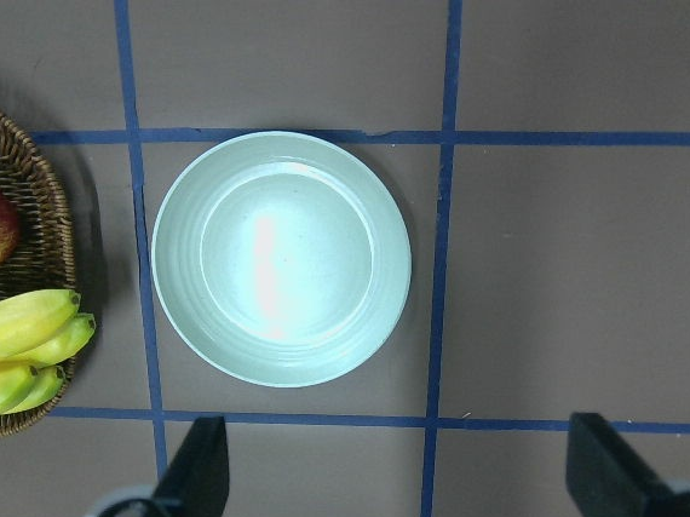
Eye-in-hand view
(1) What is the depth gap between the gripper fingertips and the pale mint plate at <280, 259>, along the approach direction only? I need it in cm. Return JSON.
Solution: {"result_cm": 29}
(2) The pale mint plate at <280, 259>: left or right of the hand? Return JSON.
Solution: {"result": "left"}
